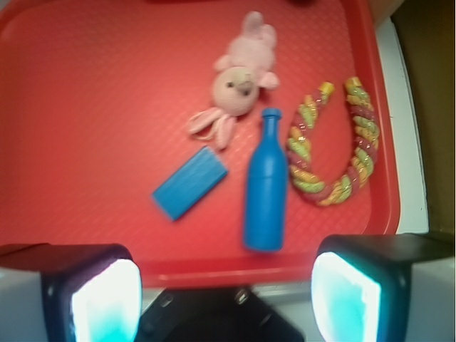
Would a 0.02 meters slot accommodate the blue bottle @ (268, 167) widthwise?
Nope

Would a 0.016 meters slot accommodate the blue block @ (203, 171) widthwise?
Nope

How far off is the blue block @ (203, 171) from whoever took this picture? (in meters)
0.193 meters

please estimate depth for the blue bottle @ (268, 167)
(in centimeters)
18.0 centimeters

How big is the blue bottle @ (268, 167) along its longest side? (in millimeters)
113 millimeters

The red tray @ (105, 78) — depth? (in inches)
8.5 inches

